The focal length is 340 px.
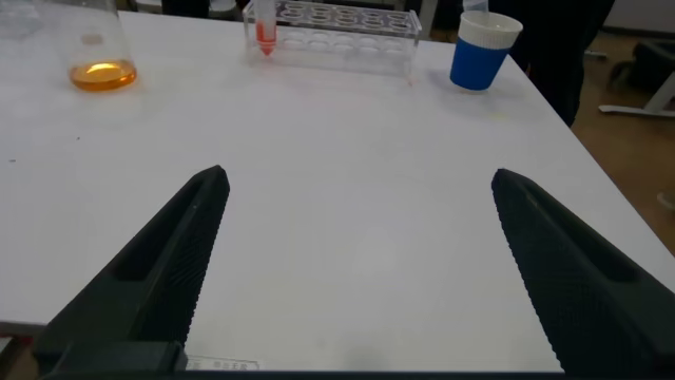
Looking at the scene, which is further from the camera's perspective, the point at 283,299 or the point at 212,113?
the point at 212,113

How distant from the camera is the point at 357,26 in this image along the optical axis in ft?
1.57

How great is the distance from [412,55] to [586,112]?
209.0 centimetres

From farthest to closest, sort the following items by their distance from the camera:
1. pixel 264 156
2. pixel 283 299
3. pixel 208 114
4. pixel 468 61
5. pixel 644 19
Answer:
1. pixel 644 19
2. pixel 468 61
3. pixel 208 114
4. pixel 264 156
5. pixel 283 299

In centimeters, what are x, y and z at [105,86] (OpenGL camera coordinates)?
(-28.1, 13.2, -41.6)

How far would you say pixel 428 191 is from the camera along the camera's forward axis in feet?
1.10

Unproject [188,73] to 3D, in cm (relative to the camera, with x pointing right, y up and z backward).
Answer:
(-20.2, 16.6, -46.9)

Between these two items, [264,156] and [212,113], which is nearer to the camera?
[264,156]

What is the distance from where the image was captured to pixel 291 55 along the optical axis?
50.8 cm

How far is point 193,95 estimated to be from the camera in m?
0.43

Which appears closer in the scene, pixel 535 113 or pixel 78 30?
pixel 78 30

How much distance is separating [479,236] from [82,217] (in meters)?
0.33

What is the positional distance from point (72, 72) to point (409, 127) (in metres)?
0.41

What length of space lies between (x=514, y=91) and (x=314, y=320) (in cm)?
46.2

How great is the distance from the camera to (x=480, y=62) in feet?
1.49

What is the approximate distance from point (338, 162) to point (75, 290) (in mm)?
241

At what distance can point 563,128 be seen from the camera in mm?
444

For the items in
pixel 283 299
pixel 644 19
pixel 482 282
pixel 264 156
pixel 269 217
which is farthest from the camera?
pixel 644 19

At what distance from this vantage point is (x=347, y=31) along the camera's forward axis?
489mm

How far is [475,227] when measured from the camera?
12.05 inches

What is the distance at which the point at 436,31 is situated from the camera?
9.433ft

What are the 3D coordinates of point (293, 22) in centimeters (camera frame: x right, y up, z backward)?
(-5.8, 24.1, -47.9)

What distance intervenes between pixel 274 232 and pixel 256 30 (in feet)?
1.08
